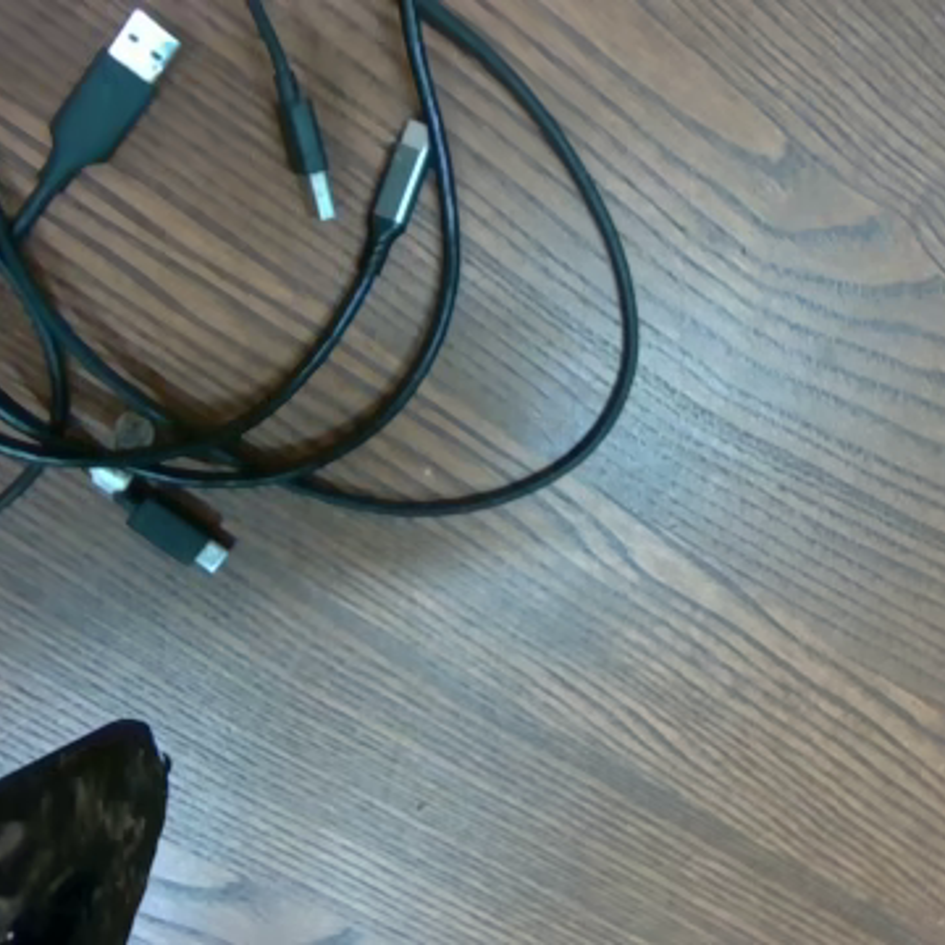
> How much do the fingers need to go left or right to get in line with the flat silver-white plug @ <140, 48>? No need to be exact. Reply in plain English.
Seen from the wrist camera, the flat silver-white plug @ <140, 48> is offset from the fingertips by 11 centimeters left.
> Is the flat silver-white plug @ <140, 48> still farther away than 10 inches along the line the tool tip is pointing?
No
